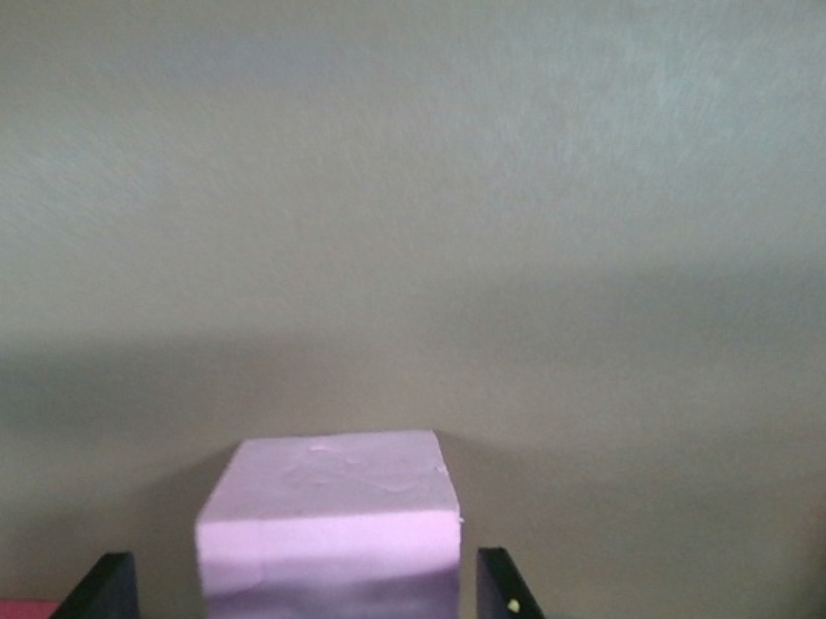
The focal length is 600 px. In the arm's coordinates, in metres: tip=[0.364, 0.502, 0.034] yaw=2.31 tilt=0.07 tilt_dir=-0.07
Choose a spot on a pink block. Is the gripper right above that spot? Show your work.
Pink block: pixel (329, 536)
Spot straight below the gripper: (308, 559)
Error right in the picture ≈ 0.008 m
Error up in the picture ≈ 0.020 m
Picture right, in the arm's axes = (cos(yaw), sin(yaw)) = (cos(2.31), sin(2.31)) = (-0.674, 0.739)
Picture up, in the arm's axes = (-sin(yaw), cos(yaw)) = (-0.739, -0.674)
Move = error right · picture right + error up · picture up = 0.008 · (-0.674, 0.739) + 0.020 · (-0.739, -0.674) = (-0.020, -0.008) m
Goal = tip + move = (0.364, 0.502) + (-0.020, -0.008) = (0.344, 0.494) m
Distance to move = √((-0.020)² + (-0.008)²) = 0.022 m
Lined up (within 0.02 m)? 0.022 ≥ 0.02, so no
